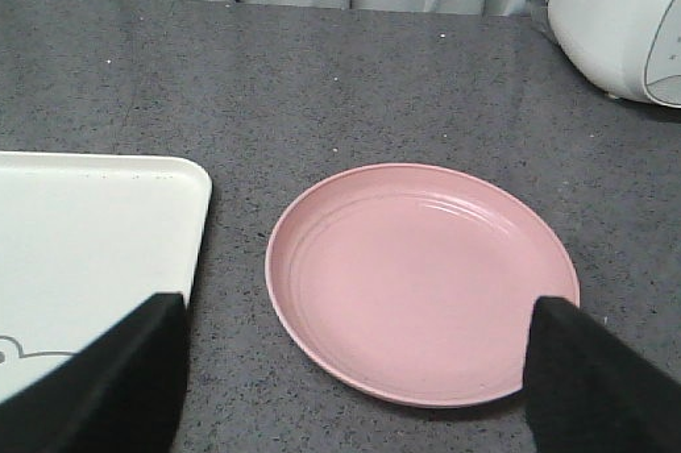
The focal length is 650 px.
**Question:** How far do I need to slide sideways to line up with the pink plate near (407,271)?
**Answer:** 35 millimeters to the right

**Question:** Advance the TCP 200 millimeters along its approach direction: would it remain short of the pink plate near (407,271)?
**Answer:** yes

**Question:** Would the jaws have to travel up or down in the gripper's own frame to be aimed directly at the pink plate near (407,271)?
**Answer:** down

